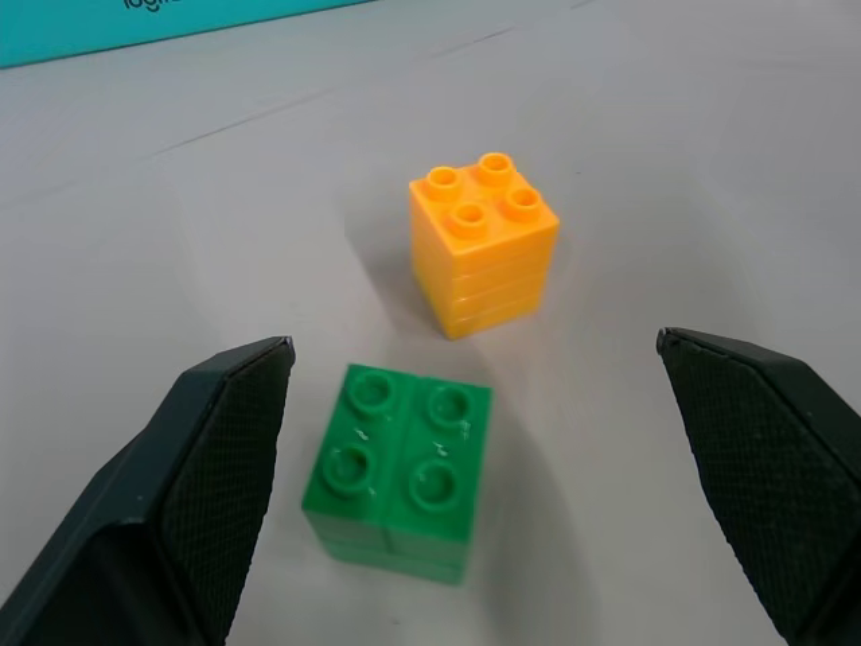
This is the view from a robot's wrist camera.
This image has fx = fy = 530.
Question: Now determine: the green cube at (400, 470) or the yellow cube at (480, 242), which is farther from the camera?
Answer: The yellow cube

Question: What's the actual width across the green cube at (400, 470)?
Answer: 3.2 centimetres

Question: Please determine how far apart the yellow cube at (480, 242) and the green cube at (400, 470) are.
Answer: 6.0 centimetres

